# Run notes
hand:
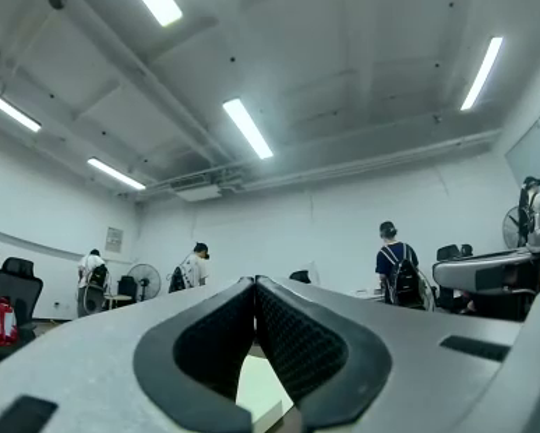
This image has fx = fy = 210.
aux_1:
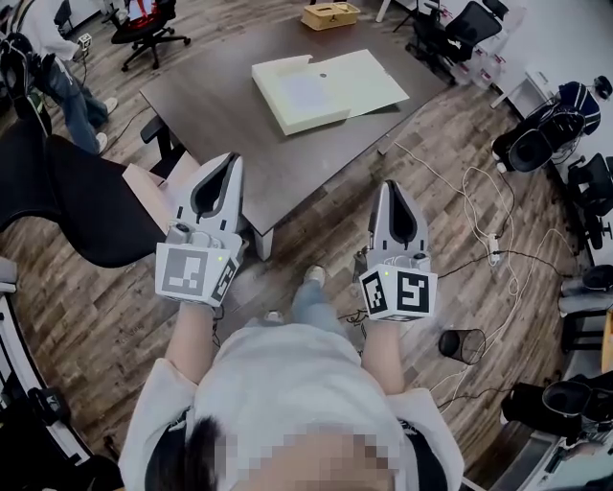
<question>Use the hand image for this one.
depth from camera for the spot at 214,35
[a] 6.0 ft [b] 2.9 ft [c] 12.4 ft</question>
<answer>a</answer>
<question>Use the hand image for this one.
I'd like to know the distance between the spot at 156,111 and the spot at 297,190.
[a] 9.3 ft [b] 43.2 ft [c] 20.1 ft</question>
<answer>a</answer>
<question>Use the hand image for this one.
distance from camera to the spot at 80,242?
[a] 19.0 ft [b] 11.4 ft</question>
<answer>b</answer>
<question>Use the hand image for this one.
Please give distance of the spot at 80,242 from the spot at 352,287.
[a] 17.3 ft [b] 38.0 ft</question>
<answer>a</answer>
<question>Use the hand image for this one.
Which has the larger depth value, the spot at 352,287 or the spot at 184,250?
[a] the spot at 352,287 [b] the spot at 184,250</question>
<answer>b</answer>
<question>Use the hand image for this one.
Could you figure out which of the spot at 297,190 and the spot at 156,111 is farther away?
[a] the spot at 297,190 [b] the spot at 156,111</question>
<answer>a</answer>
